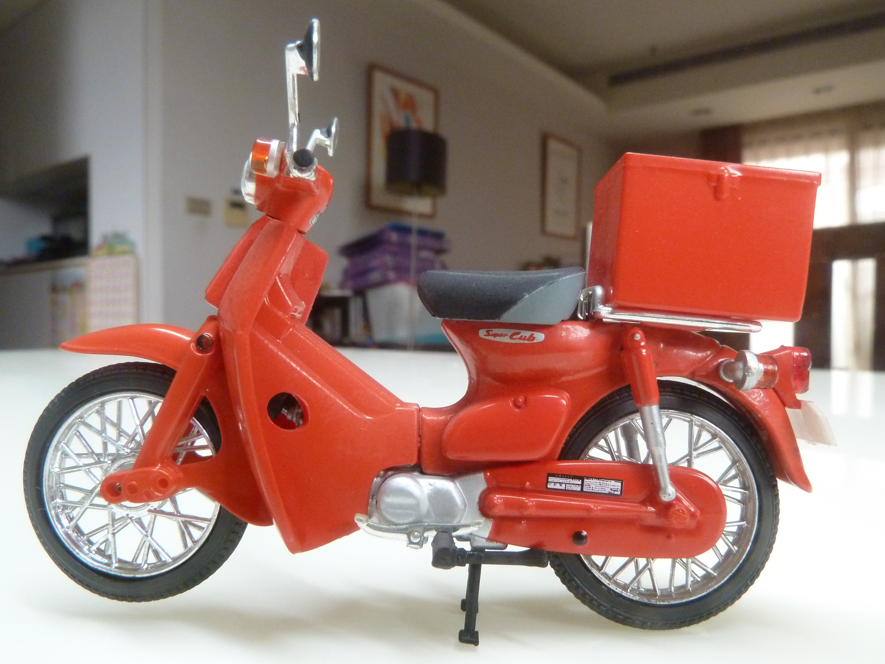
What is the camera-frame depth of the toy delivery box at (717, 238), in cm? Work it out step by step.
Edge pixels: (593, 226), (810, 248)
Physical span across the line of sight ≈ 3.9 cm
Span in the image = √((810 - 593)² + (248 - 226)²) = 218 px
Focal length ≈ 640 px
Distance from the camera = focal length × physical span / span in the image = 640 × 3.9 / 218 = 11.4 cm
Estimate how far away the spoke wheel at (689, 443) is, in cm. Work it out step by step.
Edge pixels: (662, 380), (662, 628)
Physical span across the line of sight ≈ 4.5 cm
Span in the image = 628 - 380 = 248 px
Distance from the camera = focal length × physical span / span in the image = 640 × 4.5 / 248 = 11.6 cm
